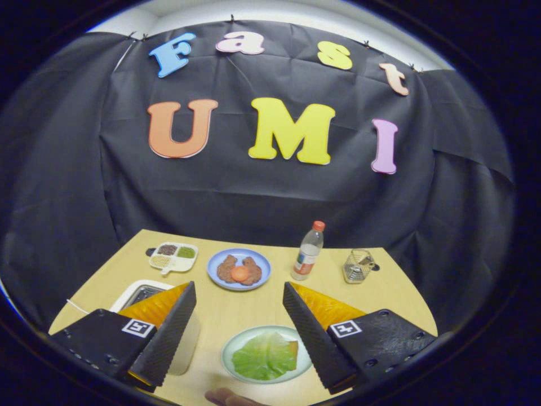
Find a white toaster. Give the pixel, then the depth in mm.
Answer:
[138, 292], 219 mm

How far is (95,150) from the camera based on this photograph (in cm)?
48.7

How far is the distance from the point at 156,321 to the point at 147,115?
0.874 metres

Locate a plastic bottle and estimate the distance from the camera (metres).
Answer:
[308, 252], 0.497 metres

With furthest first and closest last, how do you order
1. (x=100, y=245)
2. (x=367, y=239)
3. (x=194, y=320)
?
(x=367, y=239) → (x=100, y=245) → (x=194, y=320)

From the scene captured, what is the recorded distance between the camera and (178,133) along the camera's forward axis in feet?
2.101

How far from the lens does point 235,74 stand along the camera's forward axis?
58.7cm

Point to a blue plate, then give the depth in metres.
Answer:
[220, 261], 0.556 metres

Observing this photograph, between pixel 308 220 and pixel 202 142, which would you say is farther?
pixel 308 220

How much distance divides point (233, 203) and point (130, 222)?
1.751ft

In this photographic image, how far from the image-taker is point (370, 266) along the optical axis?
48.6 centimetres

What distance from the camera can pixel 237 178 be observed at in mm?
745

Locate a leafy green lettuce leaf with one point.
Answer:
(264, 356)

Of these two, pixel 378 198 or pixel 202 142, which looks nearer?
pixel 202 142

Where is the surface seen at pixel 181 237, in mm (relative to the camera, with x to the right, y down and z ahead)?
(-359, 163, 666)

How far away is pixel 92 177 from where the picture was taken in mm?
492

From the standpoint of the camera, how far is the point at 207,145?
0.681 meters

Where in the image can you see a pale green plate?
[234, 343]

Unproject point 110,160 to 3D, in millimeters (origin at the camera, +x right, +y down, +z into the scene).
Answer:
(-720, -234, 566)

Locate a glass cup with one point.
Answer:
(357, 266)

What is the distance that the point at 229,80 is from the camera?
0.597 m

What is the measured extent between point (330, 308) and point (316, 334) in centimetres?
2.9

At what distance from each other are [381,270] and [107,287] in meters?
0.961
